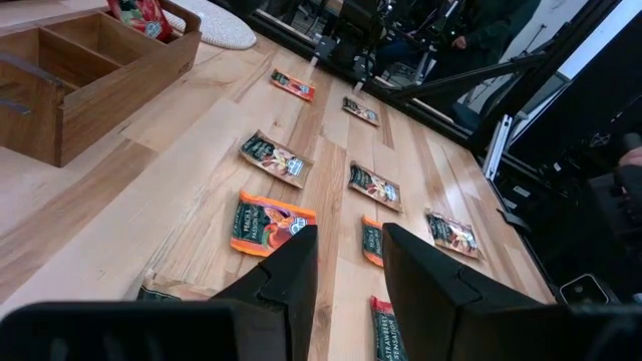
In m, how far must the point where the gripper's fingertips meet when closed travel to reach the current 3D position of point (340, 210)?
0.236

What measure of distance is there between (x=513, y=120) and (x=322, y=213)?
0.621 meters

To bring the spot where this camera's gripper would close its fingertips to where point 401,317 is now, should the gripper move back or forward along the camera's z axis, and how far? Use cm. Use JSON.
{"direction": "back", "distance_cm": 2.2}

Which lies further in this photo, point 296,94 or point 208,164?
point 296,94

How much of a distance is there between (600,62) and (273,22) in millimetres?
2708

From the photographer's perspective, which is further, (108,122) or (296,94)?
(296,94)

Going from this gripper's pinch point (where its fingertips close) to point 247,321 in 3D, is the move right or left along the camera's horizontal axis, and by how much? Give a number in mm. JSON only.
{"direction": "left", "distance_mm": 19}

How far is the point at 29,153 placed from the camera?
0.219 m

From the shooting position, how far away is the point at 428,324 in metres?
0.071

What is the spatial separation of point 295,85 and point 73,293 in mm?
439

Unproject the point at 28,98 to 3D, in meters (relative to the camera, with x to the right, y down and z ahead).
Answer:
(-0.185, -0.054, 0.202)

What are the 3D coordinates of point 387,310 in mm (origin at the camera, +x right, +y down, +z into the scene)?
(54, 104, 269)

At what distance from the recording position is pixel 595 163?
72.8 cm

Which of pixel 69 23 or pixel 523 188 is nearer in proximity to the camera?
pixel 69 23

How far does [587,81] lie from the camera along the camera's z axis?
235.9 centimetres

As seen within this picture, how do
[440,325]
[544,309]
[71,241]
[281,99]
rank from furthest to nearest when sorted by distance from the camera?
[281,99] → [71,241] → [440,325] → [544,309]

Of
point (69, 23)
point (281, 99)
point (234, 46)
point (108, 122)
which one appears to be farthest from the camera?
point (234, 46)

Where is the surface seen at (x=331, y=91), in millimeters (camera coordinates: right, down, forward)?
(16, -176, 616)

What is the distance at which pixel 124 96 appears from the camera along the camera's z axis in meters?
0.266

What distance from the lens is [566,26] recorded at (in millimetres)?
618

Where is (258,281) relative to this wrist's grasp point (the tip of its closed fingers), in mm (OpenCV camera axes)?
(-24, 1, -42)

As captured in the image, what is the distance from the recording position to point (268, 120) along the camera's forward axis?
1.356 feet

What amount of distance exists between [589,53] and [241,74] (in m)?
2.996

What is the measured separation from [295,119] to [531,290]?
14.96 inches

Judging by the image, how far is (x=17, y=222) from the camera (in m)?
0.186

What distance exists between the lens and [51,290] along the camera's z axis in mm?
169

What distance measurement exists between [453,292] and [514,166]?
32.21 inches
